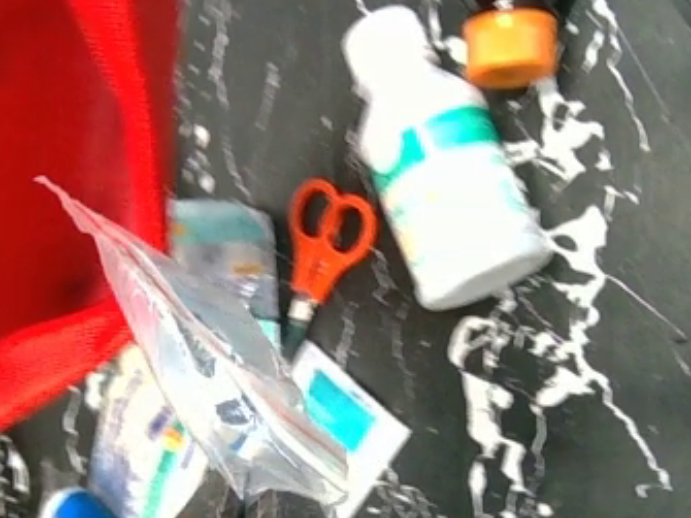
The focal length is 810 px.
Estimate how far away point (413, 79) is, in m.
0.268
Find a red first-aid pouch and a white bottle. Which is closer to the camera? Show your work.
Red first-aid pouch: pixel (34, 27), depth ~ 22.1 cm
White bottle: pixel (469, 234), depth ~ 25.4 cm
Comparison: 22.1 < 25.4
Answer: red first-aid pouch
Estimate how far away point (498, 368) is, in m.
0.296
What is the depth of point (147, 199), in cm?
18.6
